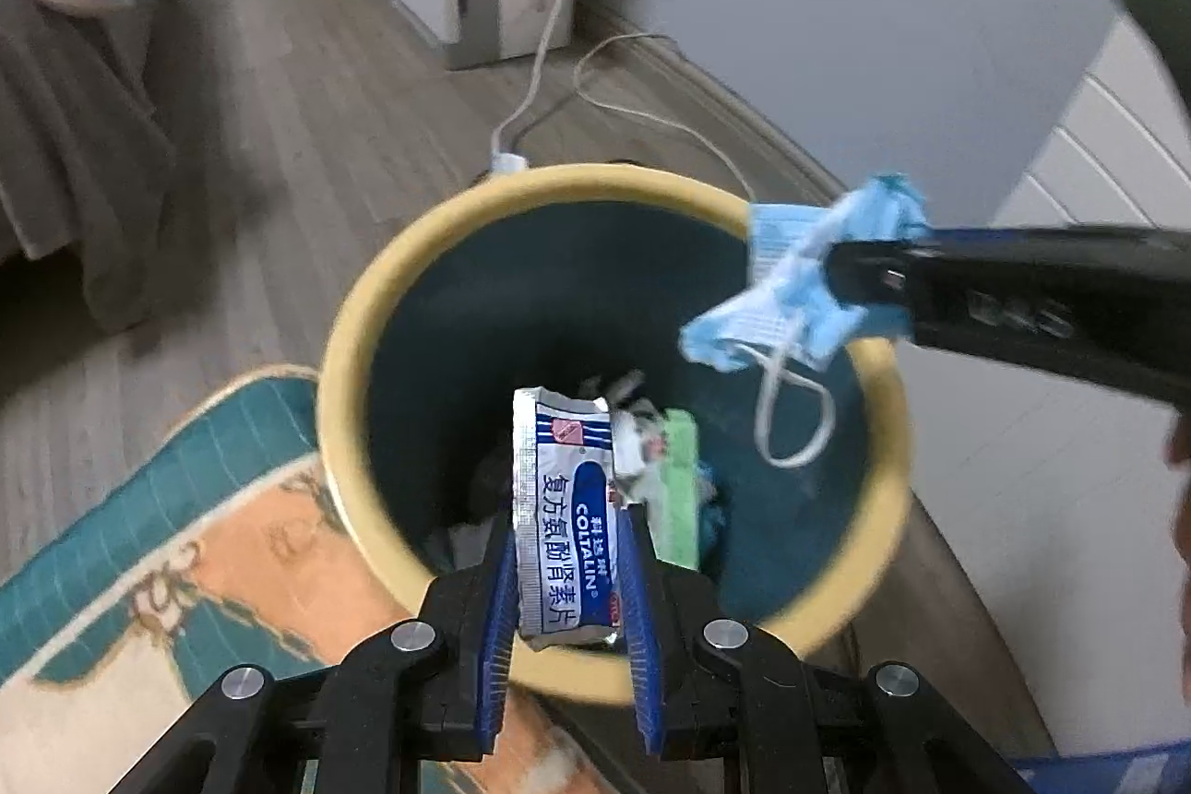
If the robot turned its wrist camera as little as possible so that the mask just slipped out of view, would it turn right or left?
Left.
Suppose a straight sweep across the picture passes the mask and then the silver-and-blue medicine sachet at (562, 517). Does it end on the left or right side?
Left.
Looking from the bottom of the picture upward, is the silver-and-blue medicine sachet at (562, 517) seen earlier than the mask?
Yes.
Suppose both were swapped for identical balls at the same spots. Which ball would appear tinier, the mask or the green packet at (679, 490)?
The green packet.
